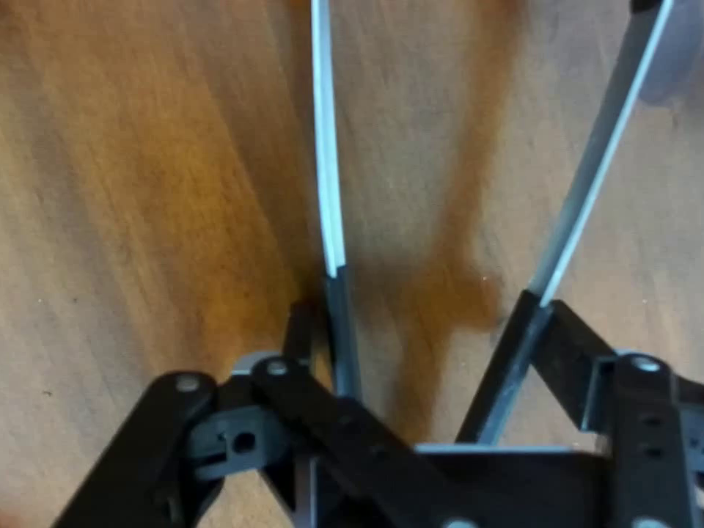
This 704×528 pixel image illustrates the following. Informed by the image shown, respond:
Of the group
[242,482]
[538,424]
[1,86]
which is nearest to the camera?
[1,86]

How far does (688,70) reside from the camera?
17.9 centimetres

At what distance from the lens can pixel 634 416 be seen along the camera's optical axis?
98 millimetres

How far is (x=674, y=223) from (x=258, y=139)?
0.473 ft

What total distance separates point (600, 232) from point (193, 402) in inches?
5.68

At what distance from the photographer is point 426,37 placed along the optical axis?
0.157 m

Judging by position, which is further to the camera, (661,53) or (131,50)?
(661,53)

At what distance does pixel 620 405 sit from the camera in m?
0.101

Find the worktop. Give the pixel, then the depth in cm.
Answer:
[34, 207], 13.9 cm

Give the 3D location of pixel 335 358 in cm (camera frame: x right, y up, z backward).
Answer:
(-0.5, -2.8, -15.6)

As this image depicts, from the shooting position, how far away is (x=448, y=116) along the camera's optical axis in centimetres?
16.3

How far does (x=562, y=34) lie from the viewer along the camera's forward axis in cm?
16.7

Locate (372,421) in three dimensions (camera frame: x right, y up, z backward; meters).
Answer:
(0.004, -0.028, -0.095)

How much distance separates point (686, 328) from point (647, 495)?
148mm

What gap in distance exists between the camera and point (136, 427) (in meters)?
0.097

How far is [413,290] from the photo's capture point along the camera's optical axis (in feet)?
0.564

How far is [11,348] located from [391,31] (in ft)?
0.454

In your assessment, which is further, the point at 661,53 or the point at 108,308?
the point at 661,53
